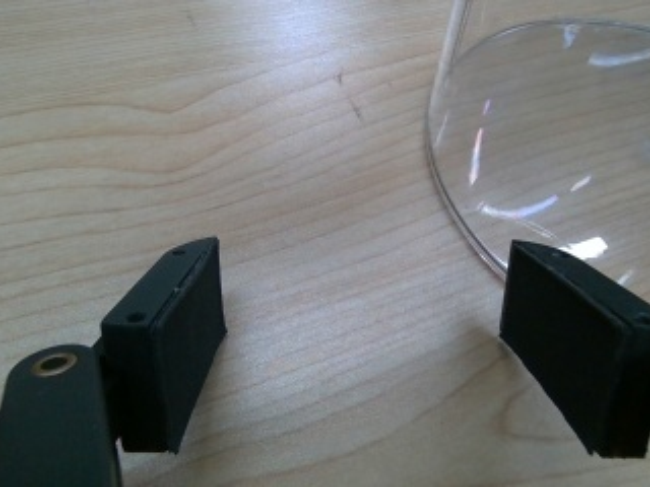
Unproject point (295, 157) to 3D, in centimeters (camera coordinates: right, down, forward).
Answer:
(-0.9, -2.6, 13.5)

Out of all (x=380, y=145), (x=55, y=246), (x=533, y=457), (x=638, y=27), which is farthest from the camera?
(x=638, y=27)

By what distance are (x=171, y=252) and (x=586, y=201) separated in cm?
11.8

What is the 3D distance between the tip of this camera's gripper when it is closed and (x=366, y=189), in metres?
0.029

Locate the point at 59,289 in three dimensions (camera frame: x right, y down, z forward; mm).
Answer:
(-67, 12, 110)

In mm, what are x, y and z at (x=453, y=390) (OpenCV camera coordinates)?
(30, 34, 102)

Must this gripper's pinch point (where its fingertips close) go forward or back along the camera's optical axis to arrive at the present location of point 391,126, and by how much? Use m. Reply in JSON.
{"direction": "forward", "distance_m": 0.029}

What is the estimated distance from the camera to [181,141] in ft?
0.446

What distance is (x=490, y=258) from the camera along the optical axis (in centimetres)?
12.0

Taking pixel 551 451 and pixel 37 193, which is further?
pixel 37 193

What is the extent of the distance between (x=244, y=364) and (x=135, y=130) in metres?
0.083

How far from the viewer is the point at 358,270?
4.59 inches

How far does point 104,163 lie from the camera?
131mm

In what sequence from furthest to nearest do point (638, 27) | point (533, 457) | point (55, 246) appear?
1. point (638, 27)
2. point (55, 246)
3. point (533, 457)

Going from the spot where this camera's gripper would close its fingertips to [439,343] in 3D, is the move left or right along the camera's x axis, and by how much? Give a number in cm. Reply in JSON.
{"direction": "right", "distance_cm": 1.8}

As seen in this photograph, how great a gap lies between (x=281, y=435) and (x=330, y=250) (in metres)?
0.048

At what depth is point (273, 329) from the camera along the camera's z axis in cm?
10.8

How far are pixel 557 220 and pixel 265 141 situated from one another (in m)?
0.090

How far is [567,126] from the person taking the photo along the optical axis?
14.7 cm

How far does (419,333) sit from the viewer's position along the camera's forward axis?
10.9 cm

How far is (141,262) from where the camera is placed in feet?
0.377

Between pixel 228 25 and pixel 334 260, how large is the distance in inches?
4.21

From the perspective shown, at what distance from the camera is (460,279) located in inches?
4.59

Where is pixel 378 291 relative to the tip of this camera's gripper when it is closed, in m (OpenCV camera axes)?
(0.004, 0.005, 0.000)

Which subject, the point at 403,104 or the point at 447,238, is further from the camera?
the point at 403,104

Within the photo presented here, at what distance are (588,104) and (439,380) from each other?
4.50 inches
